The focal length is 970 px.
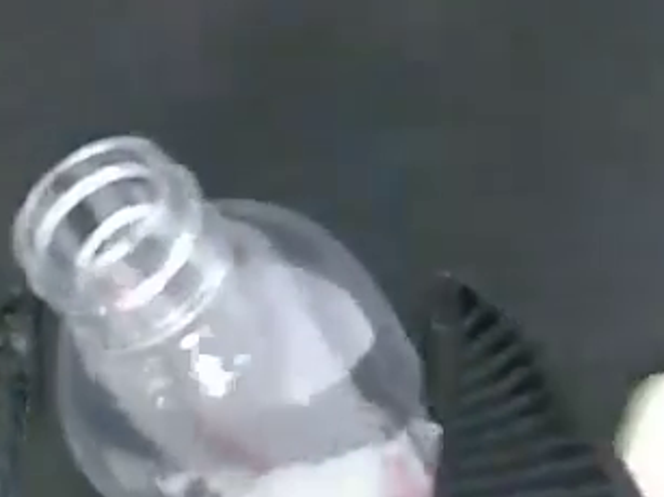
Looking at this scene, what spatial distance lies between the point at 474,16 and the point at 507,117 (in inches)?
0.70

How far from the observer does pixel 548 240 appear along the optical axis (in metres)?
0.174

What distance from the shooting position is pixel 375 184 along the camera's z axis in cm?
16.0

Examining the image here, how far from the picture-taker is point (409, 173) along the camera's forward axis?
0.530ft

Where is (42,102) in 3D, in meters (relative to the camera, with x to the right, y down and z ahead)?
(-0.042, -0.021, 0.138)

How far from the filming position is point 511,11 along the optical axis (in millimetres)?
160

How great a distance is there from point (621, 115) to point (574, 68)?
1.3cm

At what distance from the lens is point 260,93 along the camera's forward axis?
0.490 feet

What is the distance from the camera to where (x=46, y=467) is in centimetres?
15.7

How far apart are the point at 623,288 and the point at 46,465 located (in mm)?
105

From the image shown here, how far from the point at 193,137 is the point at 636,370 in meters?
0.095

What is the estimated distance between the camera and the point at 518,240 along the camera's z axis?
172 mm

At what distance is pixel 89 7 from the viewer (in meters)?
0.137

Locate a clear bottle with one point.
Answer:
[221,396]

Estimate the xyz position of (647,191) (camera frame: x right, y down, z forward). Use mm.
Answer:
(55, -10, 178)
